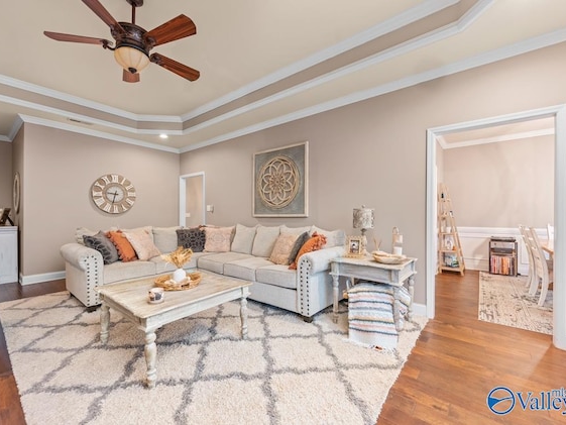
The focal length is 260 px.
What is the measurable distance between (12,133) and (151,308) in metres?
5.61

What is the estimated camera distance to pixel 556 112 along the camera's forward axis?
7.65ft

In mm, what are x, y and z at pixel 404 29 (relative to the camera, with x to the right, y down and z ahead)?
(1133, -1724, 2510)

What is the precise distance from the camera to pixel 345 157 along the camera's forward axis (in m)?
3.55

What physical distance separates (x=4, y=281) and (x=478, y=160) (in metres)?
9.04

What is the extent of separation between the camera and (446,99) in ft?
9.30

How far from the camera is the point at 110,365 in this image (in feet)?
6.09

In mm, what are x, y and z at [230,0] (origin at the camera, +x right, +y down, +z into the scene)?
(-463, -1842, 2240)

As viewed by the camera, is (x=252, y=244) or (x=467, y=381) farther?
(x=252, y=244)

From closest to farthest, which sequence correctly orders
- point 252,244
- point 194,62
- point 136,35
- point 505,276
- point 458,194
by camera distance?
point 136,35 → point 194,62 → point 252,244 → point 505,276 → point 458,194

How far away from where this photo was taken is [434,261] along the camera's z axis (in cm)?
293

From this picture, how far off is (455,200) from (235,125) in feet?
16.2

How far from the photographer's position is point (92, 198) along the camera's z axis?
470 centimetres

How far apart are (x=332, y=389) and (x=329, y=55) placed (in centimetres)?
321

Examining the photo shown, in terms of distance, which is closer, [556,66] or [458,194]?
[556,66]

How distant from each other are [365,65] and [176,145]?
442 centimetres

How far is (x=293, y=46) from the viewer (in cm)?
290

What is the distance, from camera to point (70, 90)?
3745mm

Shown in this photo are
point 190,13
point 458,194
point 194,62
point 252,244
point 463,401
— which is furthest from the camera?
point 458,194

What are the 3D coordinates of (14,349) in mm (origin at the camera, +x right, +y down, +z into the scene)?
(-2237, 1141, 2057)

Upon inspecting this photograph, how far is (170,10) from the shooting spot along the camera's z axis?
7.64 feet

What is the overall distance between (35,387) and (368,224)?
2987 mm

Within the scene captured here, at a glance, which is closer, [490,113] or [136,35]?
[136,35]
